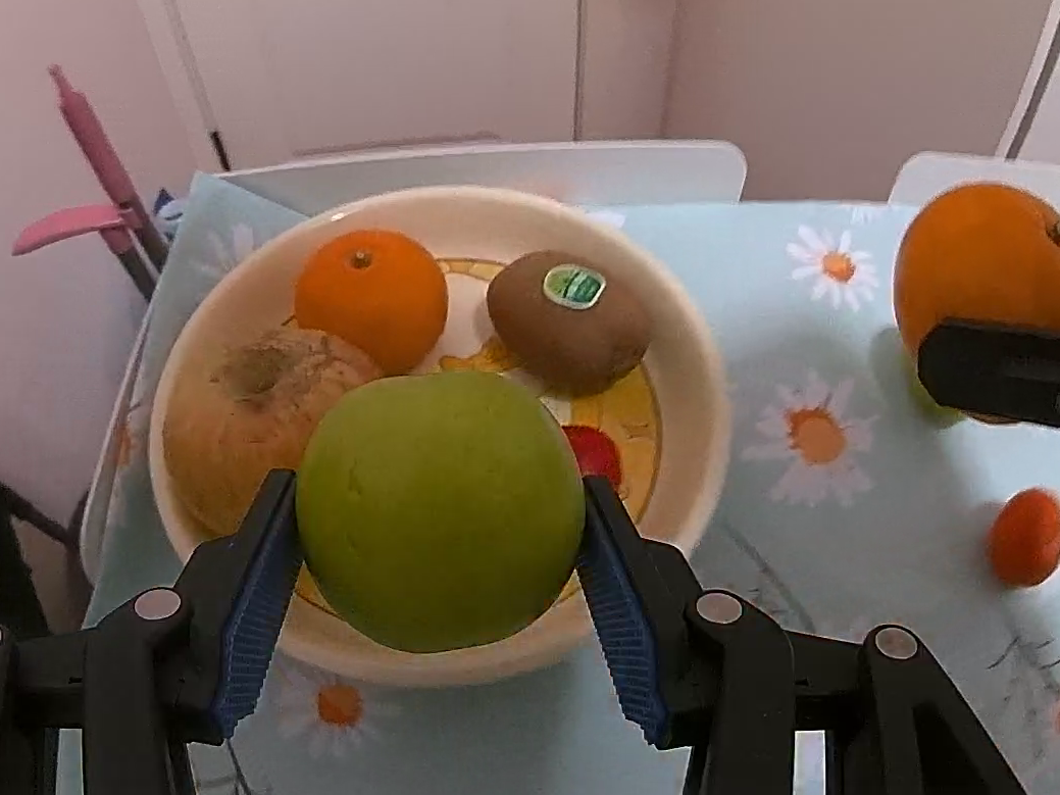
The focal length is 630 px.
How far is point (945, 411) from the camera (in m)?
0.21
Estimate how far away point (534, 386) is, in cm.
23.5
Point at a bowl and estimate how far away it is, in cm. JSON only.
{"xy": [663, 412], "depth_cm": 21.8}
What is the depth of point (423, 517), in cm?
8.8
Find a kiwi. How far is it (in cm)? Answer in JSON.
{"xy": [567, 320], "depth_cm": 21.1}
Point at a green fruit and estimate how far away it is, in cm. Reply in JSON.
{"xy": [437, 486], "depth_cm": 8.9}
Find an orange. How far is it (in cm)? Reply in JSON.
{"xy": [369, 288], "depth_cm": 21.9}
